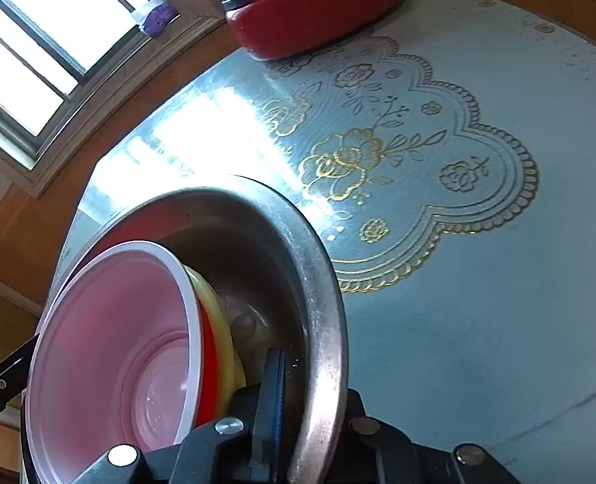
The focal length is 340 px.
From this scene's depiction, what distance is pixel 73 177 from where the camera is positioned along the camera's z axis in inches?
60.14

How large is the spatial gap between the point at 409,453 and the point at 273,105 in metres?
0.47

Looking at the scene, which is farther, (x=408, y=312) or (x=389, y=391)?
(x=408, y=312)

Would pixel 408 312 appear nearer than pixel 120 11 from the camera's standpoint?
Yes

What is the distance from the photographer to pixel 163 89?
1.32 metres

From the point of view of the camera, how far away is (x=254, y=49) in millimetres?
534

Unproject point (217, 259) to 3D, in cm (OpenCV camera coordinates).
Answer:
(-3.6, 0.8, 15.0)

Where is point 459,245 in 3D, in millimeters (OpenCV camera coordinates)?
(108, 1, 212)

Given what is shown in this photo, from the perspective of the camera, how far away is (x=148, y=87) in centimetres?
130.4

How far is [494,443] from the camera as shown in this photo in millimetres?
136

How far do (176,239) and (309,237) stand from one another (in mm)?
83

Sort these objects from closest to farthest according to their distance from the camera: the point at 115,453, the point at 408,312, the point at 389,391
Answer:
the point at 115,453 < the point at 389,391 < the point at 408,312

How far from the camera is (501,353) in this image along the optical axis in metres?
0.16

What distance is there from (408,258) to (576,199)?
5.24 inches

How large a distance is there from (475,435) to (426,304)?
87 millimetres

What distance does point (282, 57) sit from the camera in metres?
0.52

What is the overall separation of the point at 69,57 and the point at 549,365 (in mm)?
1874

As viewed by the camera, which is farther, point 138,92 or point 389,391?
point 138,92

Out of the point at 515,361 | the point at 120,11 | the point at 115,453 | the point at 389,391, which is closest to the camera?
the point at 115,453

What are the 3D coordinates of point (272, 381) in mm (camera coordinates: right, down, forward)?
(-7, 38, 89)

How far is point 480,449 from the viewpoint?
62mm

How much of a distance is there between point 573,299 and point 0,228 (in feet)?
8.46

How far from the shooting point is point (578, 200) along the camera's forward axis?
0.580 feet
